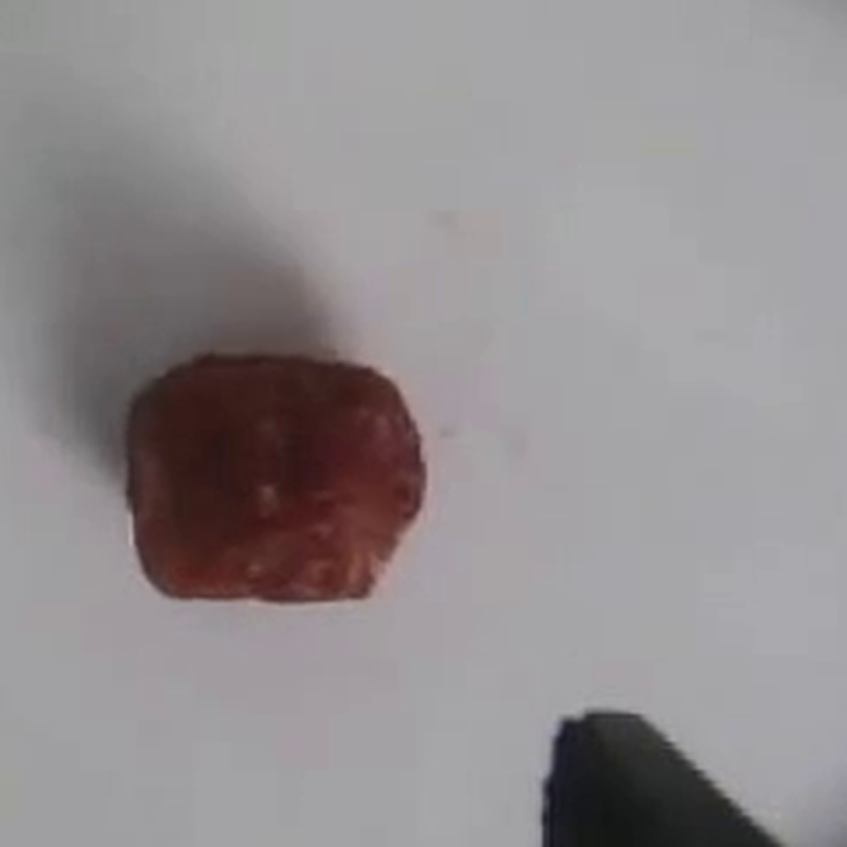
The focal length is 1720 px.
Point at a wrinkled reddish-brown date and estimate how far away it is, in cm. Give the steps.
Position in the image: (274, 470)
Edges: (127, 479), (425, 479)
Size in the image = 425 - 127 = 298 px
Physical size ≈ 2.8 cm
Depth = focal length * physical size / size in the image = 1720 * 2.8 / 298 = 16.2 cm
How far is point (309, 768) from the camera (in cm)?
18.6
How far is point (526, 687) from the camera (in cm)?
18.3
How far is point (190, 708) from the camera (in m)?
0.186
